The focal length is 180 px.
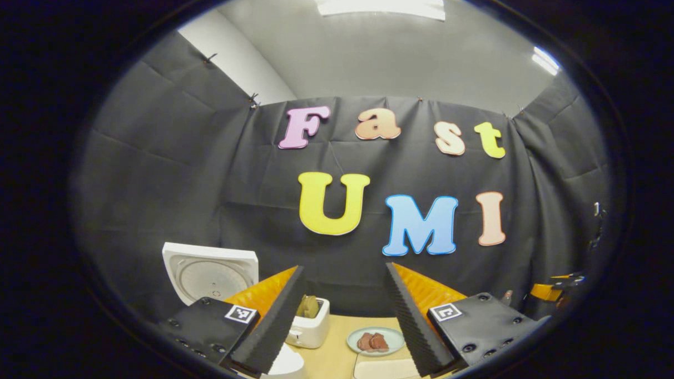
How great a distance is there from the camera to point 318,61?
1.821m

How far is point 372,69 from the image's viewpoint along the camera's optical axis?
185.8 centimetres

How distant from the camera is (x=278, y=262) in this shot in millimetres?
821

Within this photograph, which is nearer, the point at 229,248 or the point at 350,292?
the point at 350,292

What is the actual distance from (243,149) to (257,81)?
1447 mm

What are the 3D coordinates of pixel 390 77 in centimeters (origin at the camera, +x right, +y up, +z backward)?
(71.8, 176.7, -191.9)

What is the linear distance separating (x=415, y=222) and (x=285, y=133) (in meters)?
0.948

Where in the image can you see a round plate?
(395, 341)

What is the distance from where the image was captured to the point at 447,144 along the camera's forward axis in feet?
2.637

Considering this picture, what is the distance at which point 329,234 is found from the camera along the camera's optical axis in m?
0.822

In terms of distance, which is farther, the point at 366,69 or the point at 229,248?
the point at 366,69

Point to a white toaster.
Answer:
[308,328]

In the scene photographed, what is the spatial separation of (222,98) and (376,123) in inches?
40.04

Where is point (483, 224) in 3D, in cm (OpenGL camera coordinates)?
(70.0, -19.0, -62.2)

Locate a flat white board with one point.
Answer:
(383, 370)

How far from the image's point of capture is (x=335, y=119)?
996 mm

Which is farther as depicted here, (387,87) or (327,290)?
(387,87)

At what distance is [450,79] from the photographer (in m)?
1.583

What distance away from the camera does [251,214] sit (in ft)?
2.982

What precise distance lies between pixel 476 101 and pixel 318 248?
299.7 centimetres
